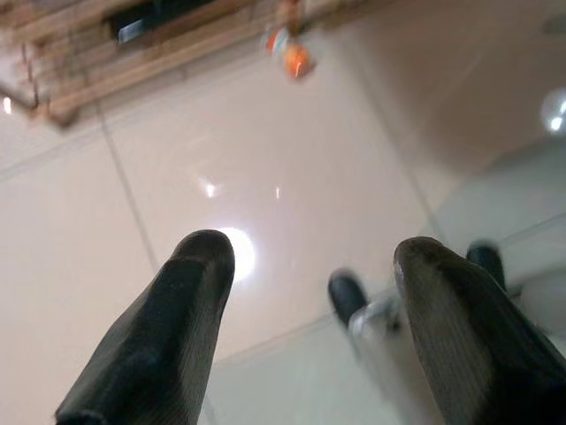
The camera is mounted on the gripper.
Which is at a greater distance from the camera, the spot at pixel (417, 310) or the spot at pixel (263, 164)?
The spot at pixel (263, 164).
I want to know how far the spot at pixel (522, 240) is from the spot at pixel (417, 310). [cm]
~73.4 centimeters.
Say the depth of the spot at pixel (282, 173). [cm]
~71.7 centimeters.
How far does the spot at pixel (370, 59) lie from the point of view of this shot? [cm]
~79.3 centimeters.
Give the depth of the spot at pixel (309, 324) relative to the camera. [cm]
~66.9 centimeters.
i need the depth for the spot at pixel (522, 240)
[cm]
~68.9 centimeters.
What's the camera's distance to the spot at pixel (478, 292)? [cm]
~6.9 centimeters.
